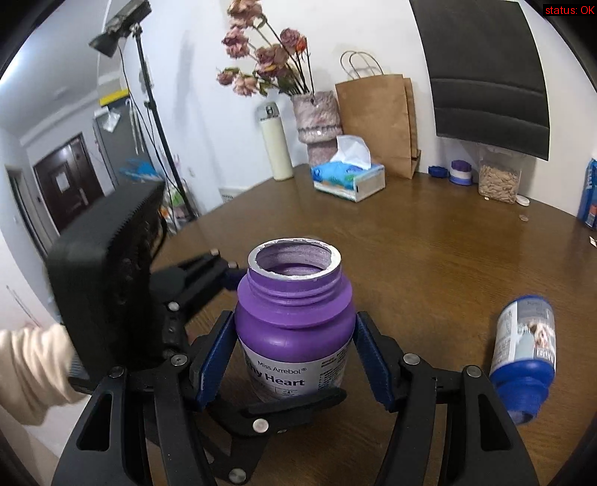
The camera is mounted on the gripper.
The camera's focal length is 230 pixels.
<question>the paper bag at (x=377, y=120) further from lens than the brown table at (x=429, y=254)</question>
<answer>yes</answer>
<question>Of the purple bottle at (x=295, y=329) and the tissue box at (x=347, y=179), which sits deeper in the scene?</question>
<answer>the tissue box</answer>
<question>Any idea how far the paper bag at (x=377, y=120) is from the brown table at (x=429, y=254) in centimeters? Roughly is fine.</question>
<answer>~39 cm</answer>
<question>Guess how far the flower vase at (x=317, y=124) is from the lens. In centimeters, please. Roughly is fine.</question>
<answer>~54 cm</answer>
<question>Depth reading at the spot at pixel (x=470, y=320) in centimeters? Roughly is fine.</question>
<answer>~18 cm</answer>
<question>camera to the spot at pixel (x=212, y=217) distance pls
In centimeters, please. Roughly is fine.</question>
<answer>~54 cm</answer>
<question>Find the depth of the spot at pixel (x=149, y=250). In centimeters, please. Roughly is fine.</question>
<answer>~11 cm</answer>
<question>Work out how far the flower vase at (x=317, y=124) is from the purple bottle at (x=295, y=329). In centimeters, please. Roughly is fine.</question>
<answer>~59 cm</answer>
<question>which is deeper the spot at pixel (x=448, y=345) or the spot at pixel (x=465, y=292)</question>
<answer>the spot at pixel (x=465, y=292)</answer>
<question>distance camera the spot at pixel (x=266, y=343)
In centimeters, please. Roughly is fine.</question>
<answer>~9 cm</answer>
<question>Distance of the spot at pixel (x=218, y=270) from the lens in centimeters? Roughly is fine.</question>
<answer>~17 cm</answer>
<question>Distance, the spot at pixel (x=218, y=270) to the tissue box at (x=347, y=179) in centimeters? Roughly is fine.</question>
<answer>~33 cm</answer>
